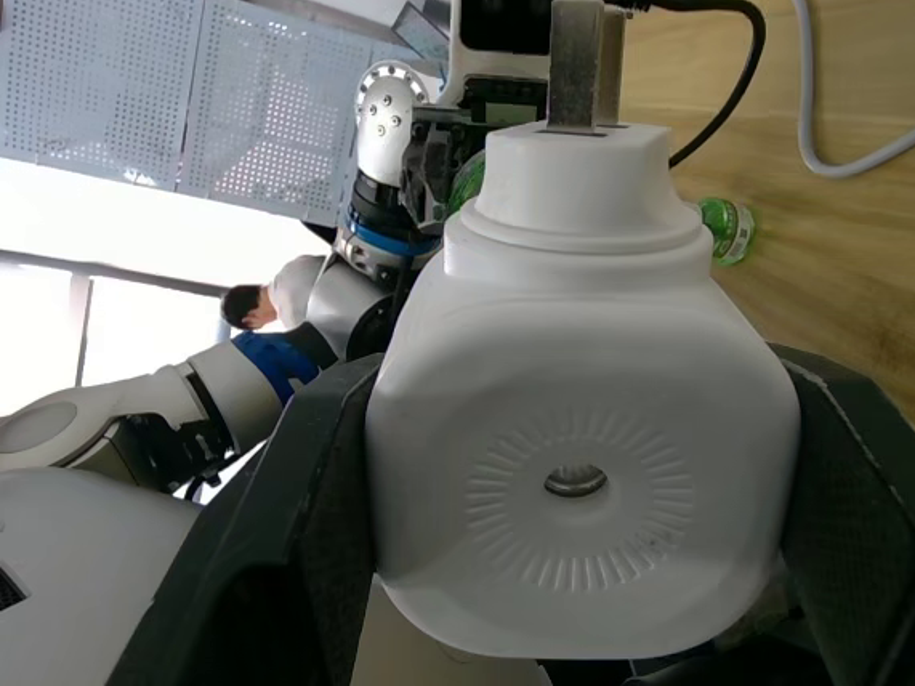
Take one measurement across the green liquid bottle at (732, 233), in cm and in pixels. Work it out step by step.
True size ≈ 4.4 cm
Endpoints: (722, 200), (740, 260)
Size in pixels = √((740 − 722)² + (260 − 200)²) = 63 px
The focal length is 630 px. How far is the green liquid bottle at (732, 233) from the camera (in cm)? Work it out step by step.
Distance from the camera = focal length × true size / size in pixels = 630 × 4.4 / 63 = 44.0 cm
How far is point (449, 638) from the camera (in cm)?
9.2
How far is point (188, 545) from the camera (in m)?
0.06
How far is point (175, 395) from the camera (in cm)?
33.4
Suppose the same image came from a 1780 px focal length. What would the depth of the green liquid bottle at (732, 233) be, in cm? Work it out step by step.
Distance from the camera = focal length × true size / size in pixels = 1780 × 4.4 / 63 = 124.3 cm
